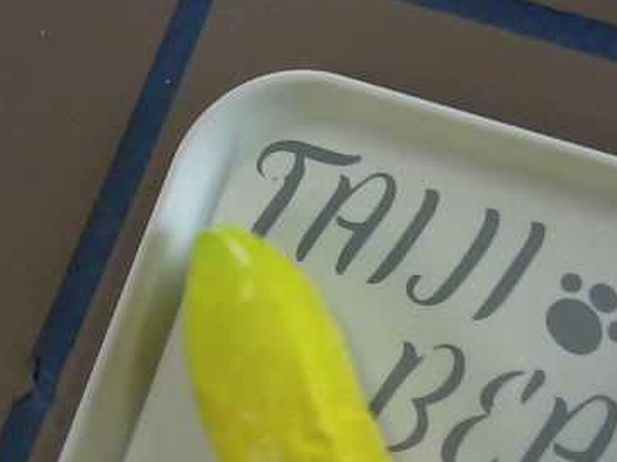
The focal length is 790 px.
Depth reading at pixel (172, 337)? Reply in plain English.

8.4in.

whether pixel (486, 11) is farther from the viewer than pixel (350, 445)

yes

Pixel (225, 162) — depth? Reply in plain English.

8.4in from the camera.

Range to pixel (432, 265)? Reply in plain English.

7.9in, roughly.

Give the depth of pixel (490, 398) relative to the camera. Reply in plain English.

Maybe 7.6in.

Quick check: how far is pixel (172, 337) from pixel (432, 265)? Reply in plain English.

Straight line: 2.8in.

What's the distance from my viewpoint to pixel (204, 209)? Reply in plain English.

It's roughly 8.4in from the lens.

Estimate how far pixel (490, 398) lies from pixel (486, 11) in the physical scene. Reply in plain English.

I'd say 4.0in.

